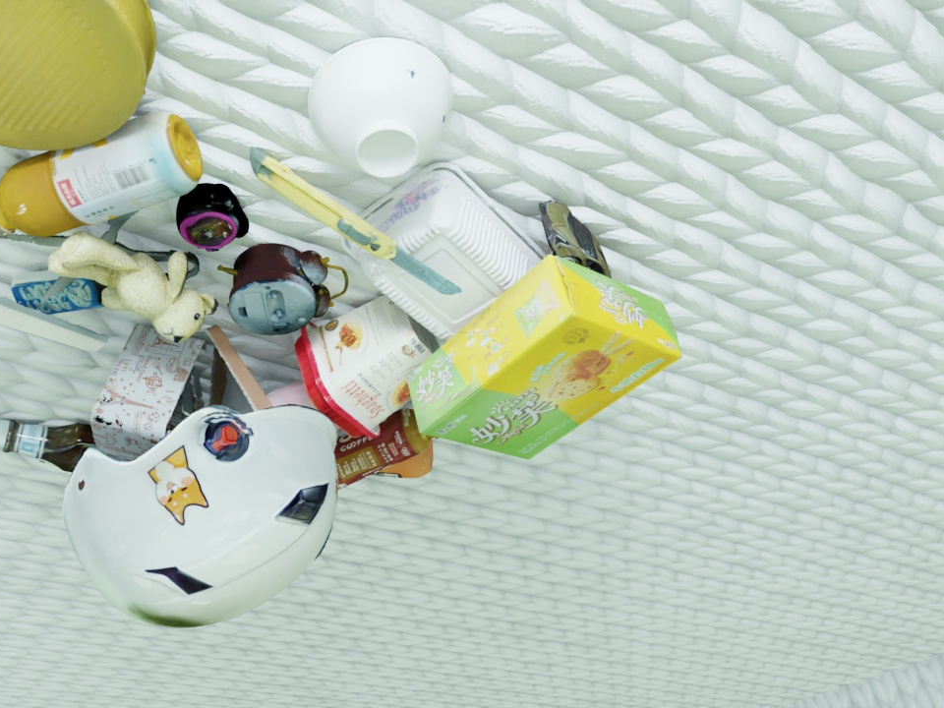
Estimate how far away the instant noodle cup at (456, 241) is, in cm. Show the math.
Edges: (390, 191), (490, 303)
True span ≈ 13.9 cm
Span in the image = sqrt((490 - 390)^2 + (303 - 191)^2) = 150 px
Focal length ≈ 900 px
Depth = focal length * true span / span in the image = 900 * 13.9 / 150 = 83.4 cm
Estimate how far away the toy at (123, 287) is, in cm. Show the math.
Edges: (67, 237), (209, 315)
True span ≈ 14.3 cm
Span in the image = sqrt((209 - 67)^2 + (315 - 237)^2) = 162 px
Depth = focal length * true span / span in the image = 900 * 14.3 / 162 = 79.4 cm
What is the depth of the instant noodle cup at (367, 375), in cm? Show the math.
Edges: (401, 309), (318, 410)
True span ≈ 13.4 cm
Span in the image = sqrt((401 - 318)^2 + (410 - 309)^2) = 131 px
Depth = focal length * true span / span in the image = 900 * 13.4 / 131 = 92.1 cm
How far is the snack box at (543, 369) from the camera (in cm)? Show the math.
Edges: (422, 432), (637, 289)
True span ≈ 24.4 cm
Span in the image = sqrt((637 - 422)^2 + (432 - 289)^2) = 258 px
Depth = focal length * true span / span in the image = 900 * 24.4 / 258 = 85.1 cm
